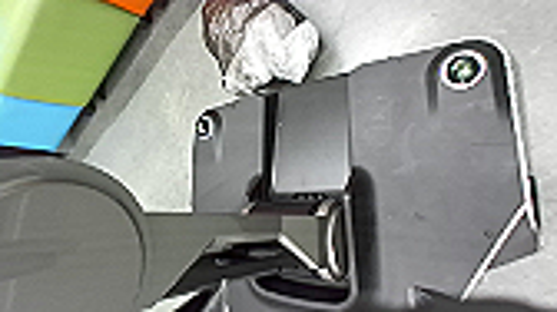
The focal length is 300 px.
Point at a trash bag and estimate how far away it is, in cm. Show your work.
Pixel: (260, 34)
Endpoints: (210, 48), (316, 48)
Apparent size = 316 - 210 = 106 px
Real size ~ 29.5 cm
Distance from the camera = focal length * real size / apparent size = 300 * 29.5 / 106 = 83.5 cm
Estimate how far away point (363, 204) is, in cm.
48.3
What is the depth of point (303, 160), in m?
0.61
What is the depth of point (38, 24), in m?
1.08
